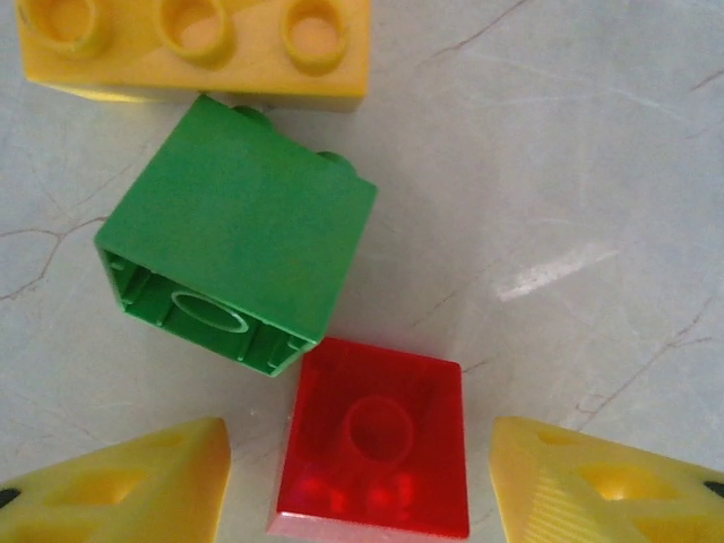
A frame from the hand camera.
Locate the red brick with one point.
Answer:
(373,447)
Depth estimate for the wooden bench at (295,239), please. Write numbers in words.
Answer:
Not in this picture
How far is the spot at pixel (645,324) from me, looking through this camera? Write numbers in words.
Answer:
Ten centimetres
